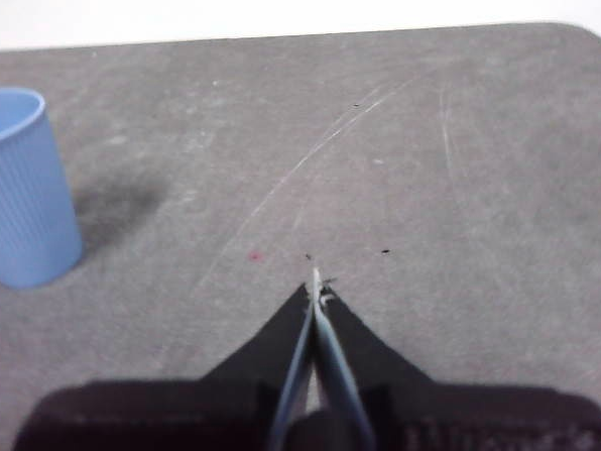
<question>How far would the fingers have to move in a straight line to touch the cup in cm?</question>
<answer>21 centimeters.</answer>
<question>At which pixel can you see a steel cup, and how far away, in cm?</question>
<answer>I don't see a steel cup.</answer>
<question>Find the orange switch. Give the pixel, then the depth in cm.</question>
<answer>This photo doesn't show any orange switch.</answer>
